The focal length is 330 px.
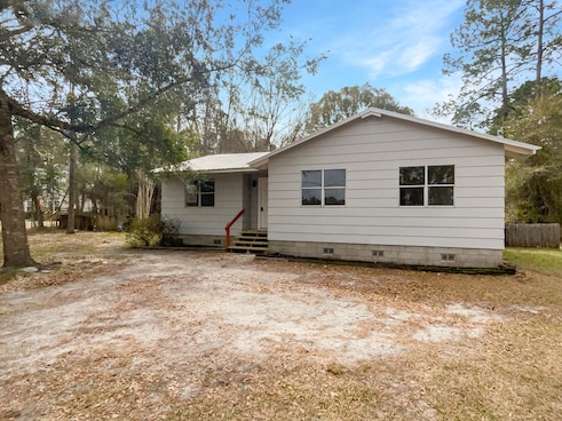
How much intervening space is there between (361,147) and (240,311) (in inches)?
227

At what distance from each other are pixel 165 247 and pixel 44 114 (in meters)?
5.84

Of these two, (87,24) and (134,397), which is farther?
(87,24)

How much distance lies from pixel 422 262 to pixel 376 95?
72.6ft

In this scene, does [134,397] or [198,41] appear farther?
[198,41]

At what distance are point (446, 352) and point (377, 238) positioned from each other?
5.42 m

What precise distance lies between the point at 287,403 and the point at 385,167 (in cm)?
704

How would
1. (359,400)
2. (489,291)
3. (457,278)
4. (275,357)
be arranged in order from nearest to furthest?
(359,400) → (275,357) → (489,291) → (457,278)

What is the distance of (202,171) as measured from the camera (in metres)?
11.5

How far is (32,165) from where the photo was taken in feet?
56.1

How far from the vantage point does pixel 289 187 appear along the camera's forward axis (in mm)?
9871

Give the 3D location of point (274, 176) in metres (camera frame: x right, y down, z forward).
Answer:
(-0.16, -1.06, 10.10)

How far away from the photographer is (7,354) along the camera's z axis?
373 cm

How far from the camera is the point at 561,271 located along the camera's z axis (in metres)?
7.65

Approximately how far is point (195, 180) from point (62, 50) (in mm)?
5626

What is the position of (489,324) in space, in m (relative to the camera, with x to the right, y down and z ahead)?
(2.83, 1.53, 4.28)

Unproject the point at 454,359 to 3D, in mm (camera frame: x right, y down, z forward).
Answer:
(1780, 1513, 3263)

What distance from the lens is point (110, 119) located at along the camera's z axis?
8.01 metres

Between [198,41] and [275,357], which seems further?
[198,41]

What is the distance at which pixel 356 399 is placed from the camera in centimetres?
265

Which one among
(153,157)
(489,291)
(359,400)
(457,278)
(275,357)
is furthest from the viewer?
(153,157)

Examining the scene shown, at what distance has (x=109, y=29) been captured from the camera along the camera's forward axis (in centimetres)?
721

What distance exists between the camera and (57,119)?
811 cm
